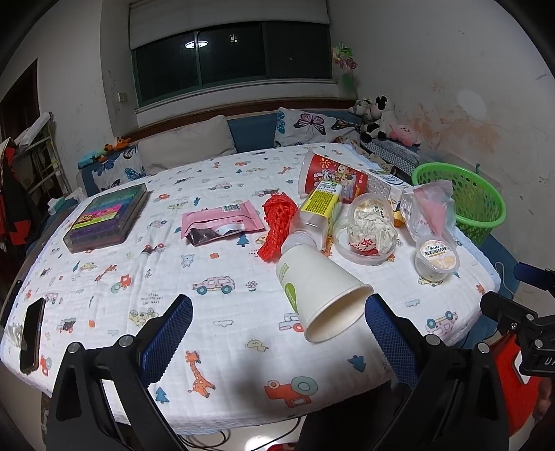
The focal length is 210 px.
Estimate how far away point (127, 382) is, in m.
0.042
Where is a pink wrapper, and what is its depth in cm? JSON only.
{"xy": [205, 226], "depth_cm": 30.6}
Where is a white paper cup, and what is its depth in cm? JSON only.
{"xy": [326, 296], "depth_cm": 15.8}
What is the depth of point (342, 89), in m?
1.745
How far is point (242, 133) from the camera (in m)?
1.266
